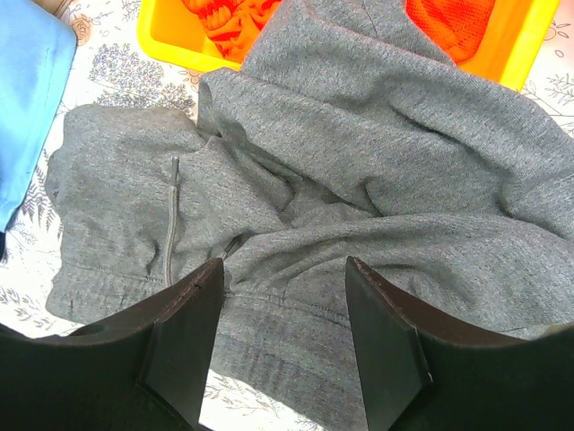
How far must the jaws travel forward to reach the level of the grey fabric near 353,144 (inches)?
2.7 inches forward.

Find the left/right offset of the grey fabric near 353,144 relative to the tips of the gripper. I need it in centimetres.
Around 3.6 centimetres to the right.

